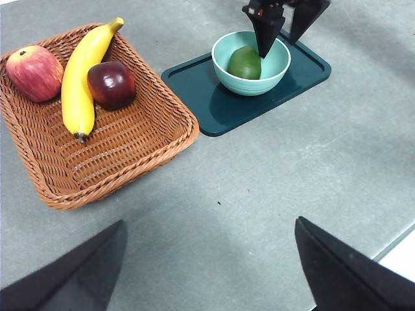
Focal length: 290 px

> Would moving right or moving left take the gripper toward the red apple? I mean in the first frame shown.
left
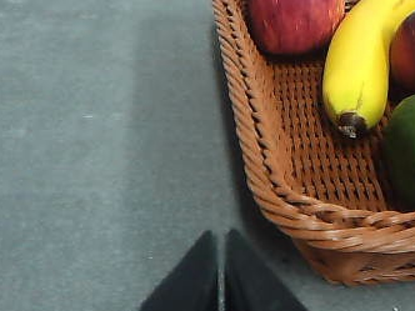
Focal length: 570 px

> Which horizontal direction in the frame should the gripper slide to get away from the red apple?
left
